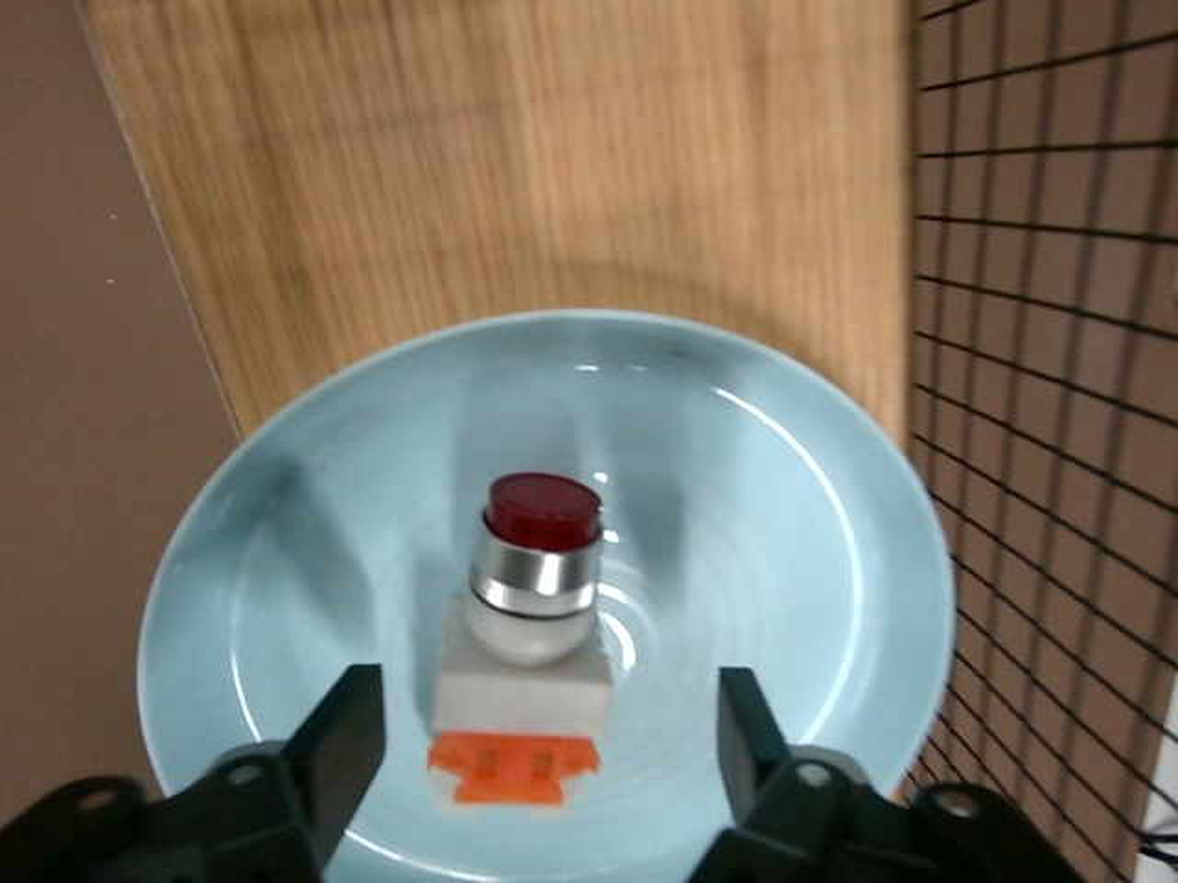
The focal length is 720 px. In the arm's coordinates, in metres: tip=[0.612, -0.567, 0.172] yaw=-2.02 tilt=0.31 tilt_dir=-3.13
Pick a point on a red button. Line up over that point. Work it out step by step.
Red button: at (525, 644)
Spot straight below the gripper: (550, 718)
Error right in the image ~ -0.004 m
Error up in the image ~ 0.025 m
Image right, in the arm's axes = (cos(yaw), sin(yaw)) = (cos(-2.02), sin(-2.02)) = (-0.434, -0.901)
Image up, in the arm's axes = (-sin(yaw), cos(yaw)) = (0.901, -0.434)
Move = error right * image right + error up * image up = -0.004 * (-0.434, -0.901) + 0.025 * (0.901, -0.434) = (0.024, -0.007) m
New position = tip + move = (0.612, -0.567) + (0.024, -0.007) = (0.636, -0.574) m
Length of the move = sqrt(0.024**2 + (-0.007)**2) = 0.025 m
Lined up before the move (within 0.02 m)? 0.025 >= 0.02, so no
